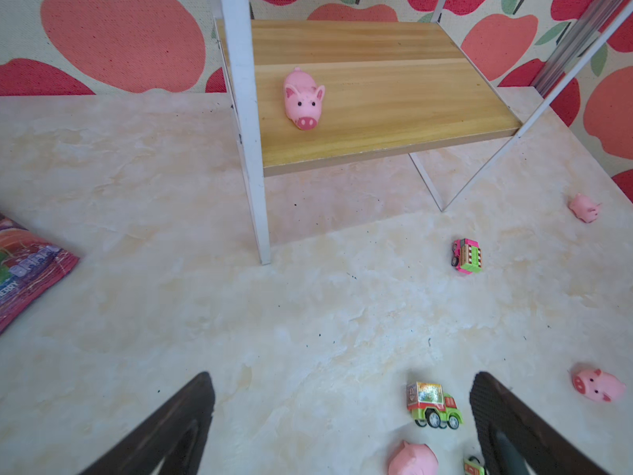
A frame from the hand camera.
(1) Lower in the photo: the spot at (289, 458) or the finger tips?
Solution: the spot at (289, 458)
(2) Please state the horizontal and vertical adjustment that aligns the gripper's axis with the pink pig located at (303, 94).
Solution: 2.9 cm left, 8.4 cm up
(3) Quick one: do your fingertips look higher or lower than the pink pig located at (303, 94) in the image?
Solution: lower
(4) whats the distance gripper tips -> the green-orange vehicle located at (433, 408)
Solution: around 22.9 cm
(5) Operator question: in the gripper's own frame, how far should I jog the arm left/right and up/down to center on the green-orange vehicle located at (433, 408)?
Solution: 9.2 cm right, 18.2 cm down
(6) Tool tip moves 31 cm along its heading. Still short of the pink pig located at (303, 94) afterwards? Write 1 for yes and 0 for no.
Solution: 0
